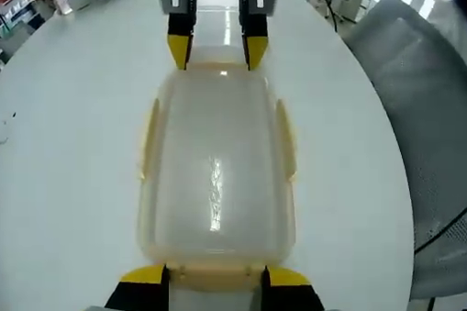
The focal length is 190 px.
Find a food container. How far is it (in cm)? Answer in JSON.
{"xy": [216, 220], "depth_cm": 12.4}
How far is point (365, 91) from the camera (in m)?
0.19
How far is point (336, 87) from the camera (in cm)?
18.4
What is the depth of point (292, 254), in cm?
12.2
